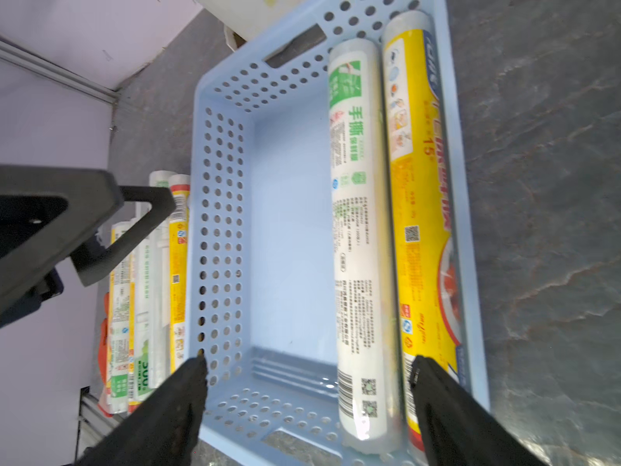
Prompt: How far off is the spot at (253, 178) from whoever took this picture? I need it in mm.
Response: 342

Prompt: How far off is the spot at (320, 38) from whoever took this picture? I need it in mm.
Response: 235

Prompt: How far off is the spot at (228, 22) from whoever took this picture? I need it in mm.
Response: 318

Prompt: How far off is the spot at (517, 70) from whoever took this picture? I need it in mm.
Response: 193

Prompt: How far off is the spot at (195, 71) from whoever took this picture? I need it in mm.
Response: 458

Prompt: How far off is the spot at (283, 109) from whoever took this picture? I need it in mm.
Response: 321

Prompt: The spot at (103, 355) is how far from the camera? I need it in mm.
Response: 542

